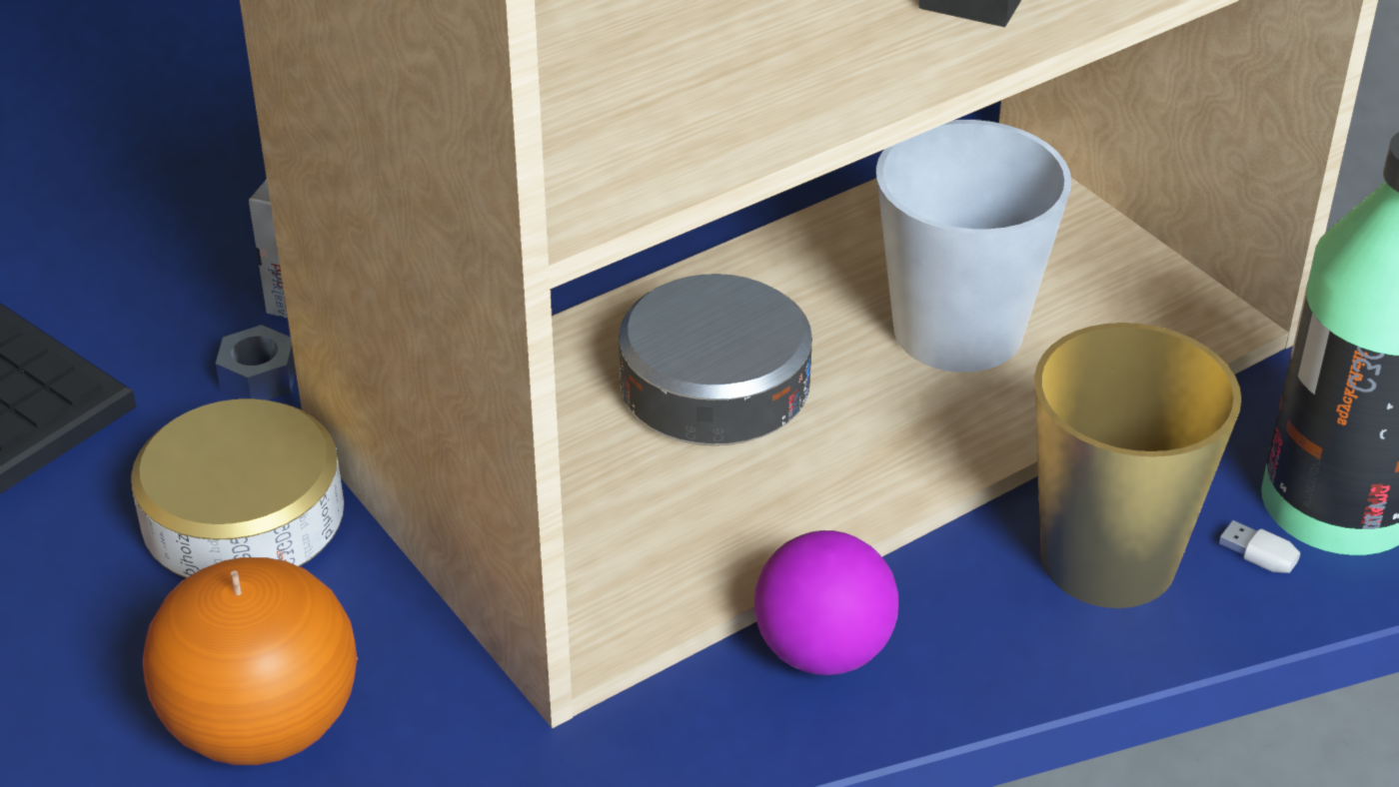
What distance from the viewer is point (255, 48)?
0.870 m

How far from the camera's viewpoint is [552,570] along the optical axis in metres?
0.830

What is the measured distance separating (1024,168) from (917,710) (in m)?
0.269

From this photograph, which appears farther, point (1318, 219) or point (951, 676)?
point (1318, 219)

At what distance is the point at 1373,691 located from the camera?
6.110 ft

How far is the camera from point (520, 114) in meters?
0.698

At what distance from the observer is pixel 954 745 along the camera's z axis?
878 millimetres

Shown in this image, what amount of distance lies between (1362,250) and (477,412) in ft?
1.135

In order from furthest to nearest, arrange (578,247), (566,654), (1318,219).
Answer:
1. (1318,219)
2. (566,654)
3. (578,247)

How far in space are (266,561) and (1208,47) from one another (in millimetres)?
478

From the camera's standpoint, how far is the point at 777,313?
1006 millimetres

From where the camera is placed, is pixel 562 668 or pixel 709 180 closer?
pixel 709 180

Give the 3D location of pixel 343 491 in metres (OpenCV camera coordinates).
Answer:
(-0.154, 0.043, 0.984)

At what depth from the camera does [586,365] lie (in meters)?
1.033

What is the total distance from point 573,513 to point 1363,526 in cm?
32.9

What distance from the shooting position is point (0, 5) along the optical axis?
4.211 feet

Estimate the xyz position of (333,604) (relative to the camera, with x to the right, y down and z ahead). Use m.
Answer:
(-0.138, 0.079, 0.856)
